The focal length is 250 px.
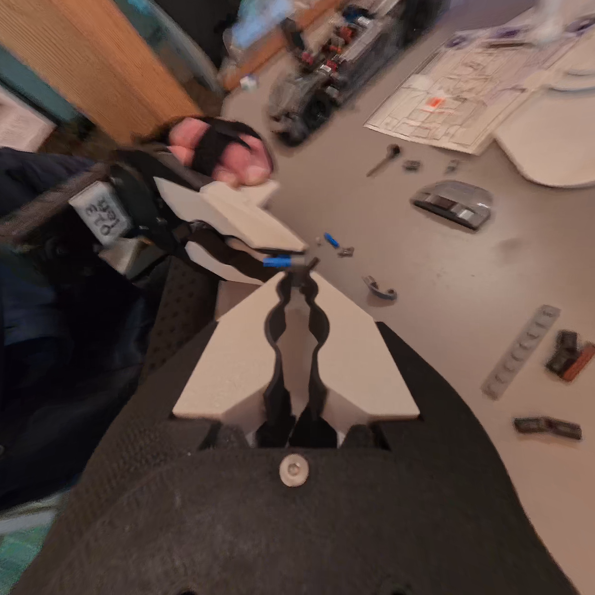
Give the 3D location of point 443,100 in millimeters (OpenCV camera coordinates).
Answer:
(155, -209, 265)

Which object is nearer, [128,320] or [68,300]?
[68,300]

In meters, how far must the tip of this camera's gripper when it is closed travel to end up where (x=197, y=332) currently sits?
0.195

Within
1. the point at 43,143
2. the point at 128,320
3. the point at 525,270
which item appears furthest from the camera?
the point at 43,143

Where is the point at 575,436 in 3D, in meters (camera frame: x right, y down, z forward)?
(0.135, 0.068, 0.121)

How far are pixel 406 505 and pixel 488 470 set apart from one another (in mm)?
23

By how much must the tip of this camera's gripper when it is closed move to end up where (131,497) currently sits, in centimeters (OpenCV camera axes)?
(-3.1, 5.1, -10.7)

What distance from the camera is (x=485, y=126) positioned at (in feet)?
0.713

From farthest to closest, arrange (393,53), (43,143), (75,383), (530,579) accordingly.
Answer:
(43,143), (393,53), (75,383), (530,579)

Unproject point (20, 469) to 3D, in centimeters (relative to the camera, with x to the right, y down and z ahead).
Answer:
(-29.4, 18.3, 26.6)

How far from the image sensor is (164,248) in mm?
215

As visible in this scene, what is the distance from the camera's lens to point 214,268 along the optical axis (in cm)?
19.1

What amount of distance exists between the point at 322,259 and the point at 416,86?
243mm

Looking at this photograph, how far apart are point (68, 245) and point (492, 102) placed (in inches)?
14.20

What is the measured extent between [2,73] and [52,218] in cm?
388.2

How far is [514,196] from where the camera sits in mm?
190

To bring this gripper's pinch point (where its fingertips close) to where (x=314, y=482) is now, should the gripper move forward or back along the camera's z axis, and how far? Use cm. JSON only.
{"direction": "back", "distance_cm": 10.5}

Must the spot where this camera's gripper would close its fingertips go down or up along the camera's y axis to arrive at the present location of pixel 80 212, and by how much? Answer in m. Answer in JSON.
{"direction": "up", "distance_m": 0.044}

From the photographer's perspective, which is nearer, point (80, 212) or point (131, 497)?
point (131, 497)

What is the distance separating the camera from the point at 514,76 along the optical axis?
0.224 m

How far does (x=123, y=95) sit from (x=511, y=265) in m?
0.849

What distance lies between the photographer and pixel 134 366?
36.6 centimetres

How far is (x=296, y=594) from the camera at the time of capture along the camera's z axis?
0.036 meters

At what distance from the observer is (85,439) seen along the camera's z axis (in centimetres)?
31.8

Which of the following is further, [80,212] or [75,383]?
[75,383]

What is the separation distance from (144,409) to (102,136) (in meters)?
3.889

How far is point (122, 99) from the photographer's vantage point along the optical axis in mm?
609
